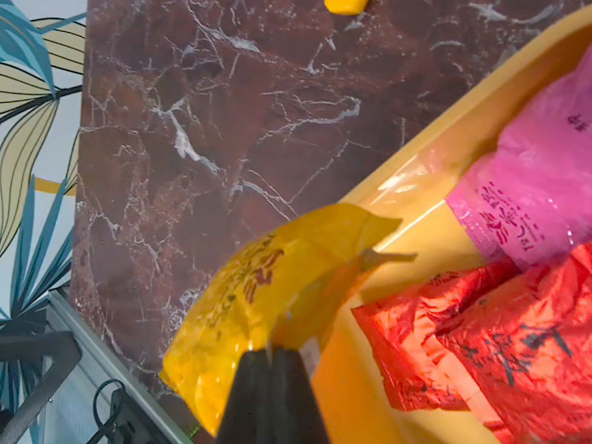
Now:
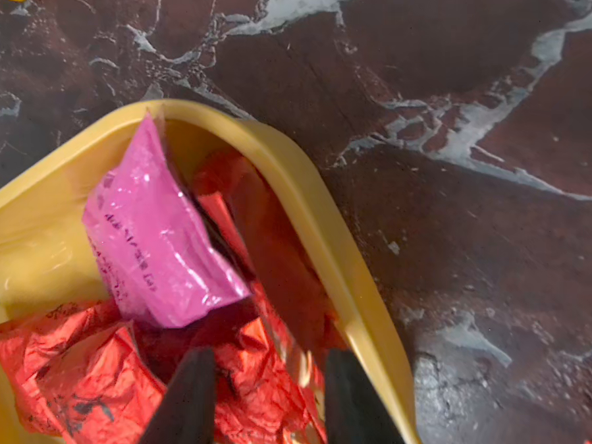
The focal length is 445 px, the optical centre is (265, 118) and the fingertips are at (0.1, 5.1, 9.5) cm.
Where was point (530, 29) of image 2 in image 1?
out of view
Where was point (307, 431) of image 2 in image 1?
out of view
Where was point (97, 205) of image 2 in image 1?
[547, 117]
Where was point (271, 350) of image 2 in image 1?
out of view
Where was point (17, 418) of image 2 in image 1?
[389, 401]
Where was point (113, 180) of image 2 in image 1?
[577, 80]
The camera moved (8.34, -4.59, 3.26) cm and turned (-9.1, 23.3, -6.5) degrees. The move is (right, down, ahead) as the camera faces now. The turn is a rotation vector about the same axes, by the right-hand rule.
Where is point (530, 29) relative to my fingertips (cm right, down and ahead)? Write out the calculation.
Match in image 1: out of view, so can't triangulate
Depth ≈ 15.5 cm
Right of the camera ≈ 9.3 cm
Down from the camera ≈ -2.9 cm
From the fingertips = (right, down, depth) − fingertips = (9.3, -2.9, 15.5) − (0.1, 5.1, 9.5) = (9.2, -8.0, 6.0) cm
Would the fingertips close on that exact spot? no
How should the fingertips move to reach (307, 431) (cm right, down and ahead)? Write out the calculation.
Match in image 1: out of view, so can't triangulate
Depth ≈ 16.6 cm
Right of the camera ≈ 1.6 cm
Down from the camera ≈ 10.9 cm
From the fingertips = (right, down, depth) − fingertips = (1.6, 10.9, 16.6) − (0.1, 5.1, 9.5) = (1.5, 5.8, 7.1) cm
Would the fingertips close on that exact spot? no
